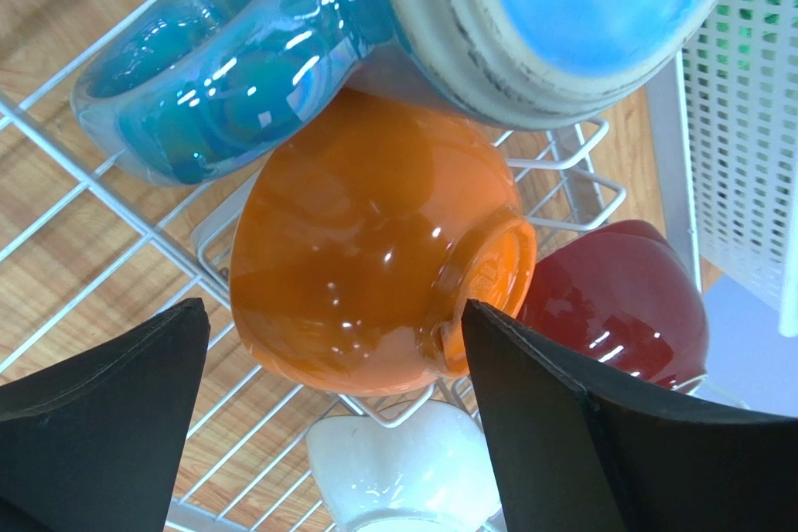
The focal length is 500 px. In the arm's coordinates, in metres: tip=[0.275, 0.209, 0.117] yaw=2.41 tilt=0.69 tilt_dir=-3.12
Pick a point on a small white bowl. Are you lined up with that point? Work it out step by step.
Small white bowl: at (407, 480)
Where the gripper would land if it went straight down: (335, 309)
Error right in the image: about 0.035 m
Error up in the image: about -0.095 m
Image right, in the arm's axes = (cos(yaw), sin(yaw)) = (cos(2.41), sin(2.41)) = (-0.744, 0.668)
Image up, in the arm's axes = (-sin(yaw), cos(yaw)) = (-0.668, -0.744)
Move = error right * image right + error up * image up = 0.035 * (-0.744, 0.668) + (-0.095) * (-0.668, -0.744) = (0.037, 0.094) m
Goal = tip + move = (0.275, 0.209) + (0.037, 0.094) = (0.312, 0.303) m
Distance to move = sqrt(0.037^2 + 0.094^2) = 0.101 m
Lined up (within 0.02 m)? 0.101 >= 0.02, so no
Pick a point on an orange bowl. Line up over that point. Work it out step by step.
Orange bowl: at (360, 254)
Where the gripper would land if it went straight down: (335, 309)
Error right in the image: about 0.003 m
Error up in the image: about 0.021 m
Image right, in the arm's axes = (cos(yaw), sin(yaw)) = (cos(2.41), sin(2.41)) = (-0.744, 0.668)
Image up, in the arm's axes = (-sin(yaw), cos(yaw)) = (-0.668, -0.744)
Move = error right * image right + error up * image up = 0.003 * (-0.744, 0.668) + 0.021 * (-0.668, -0.744) = (-0.016, -0.014) m
Goal = tip + move = (0.275, 0.209) + (-0.016, -0.014) = (0.259, 0.195) m
Distance to move = sqrt((-0.016)^2 + (-0.014)^2) = 0.021 m
Lined up already (within 0.02 m)? 0.021 >= 0.02, so no
